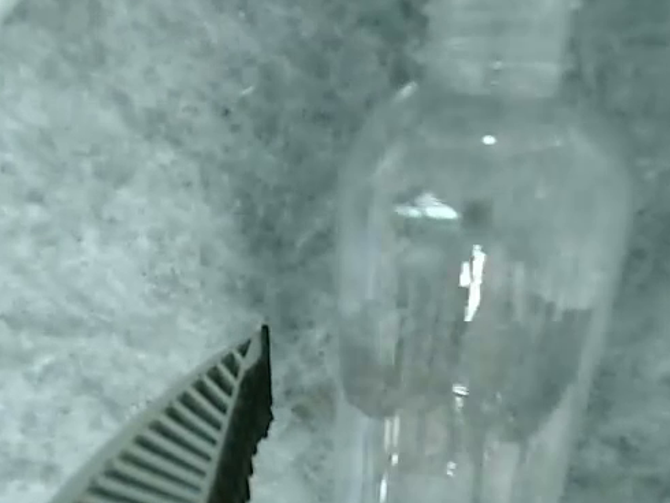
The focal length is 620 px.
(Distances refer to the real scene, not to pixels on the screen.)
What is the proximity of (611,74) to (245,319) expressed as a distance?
83mm

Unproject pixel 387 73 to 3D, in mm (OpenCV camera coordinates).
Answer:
(9, -31, 108)

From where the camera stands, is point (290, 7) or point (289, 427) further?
point (289, 427)

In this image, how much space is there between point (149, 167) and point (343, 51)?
0.131 ft

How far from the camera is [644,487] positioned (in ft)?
0.526

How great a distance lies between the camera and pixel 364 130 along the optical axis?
0.115 meters

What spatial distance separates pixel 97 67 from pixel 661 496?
0.546 feet

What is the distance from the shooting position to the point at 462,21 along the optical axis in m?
0.108

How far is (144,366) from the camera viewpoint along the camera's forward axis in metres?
0.133

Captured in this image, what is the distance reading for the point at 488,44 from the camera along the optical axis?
0.362ft

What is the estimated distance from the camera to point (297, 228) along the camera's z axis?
12.0 centimetres

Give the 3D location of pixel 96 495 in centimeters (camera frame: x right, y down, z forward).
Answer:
(-3.4, 3.5, 8.7)

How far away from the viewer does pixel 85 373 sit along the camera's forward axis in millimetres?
132

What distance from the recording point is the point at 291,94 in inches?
4.27

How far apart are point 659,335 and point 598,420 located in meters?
0.026

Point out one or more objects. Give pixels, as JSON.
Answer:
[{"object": "uncapped clear plastic bottle", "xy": [481, 291]}]
